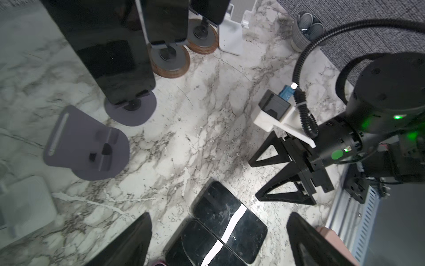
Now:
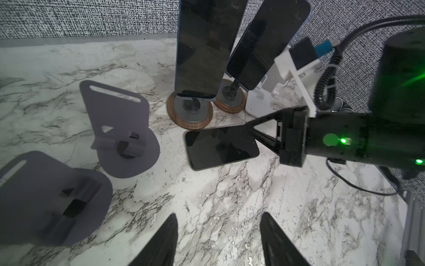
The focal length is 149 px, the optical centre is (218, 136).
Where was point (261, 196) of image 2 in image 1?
[244, 119]
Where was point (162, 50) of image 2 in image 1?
out of view
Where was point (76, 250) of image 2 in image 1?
[119, 178]
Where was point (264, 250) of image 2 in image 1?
on the gripper
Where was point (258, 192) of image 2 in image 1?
[242, 117]
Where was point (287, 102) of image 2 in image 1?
[260, 31]
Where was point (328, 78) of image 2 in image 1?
moved
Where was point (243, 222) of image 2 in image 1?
[233, 139]
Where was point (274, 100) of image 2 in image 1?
[246, 30]
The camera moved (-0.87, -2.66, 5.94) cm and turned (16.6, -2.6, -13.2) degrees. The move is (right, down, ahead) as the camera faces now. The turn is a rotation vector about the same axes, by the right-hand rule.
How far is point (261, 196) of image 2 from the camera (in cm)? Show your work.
Same point in image 1: (244, 119)
Lens distortion: small, but non-square pixels can throw off triangulation
Estimated depth ≈ 28.2 cm
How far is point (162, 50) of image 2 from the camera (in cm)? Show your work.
Same point in image 1: out of view, so can't triangulate
Estimated depth ≈ 34.6 cm
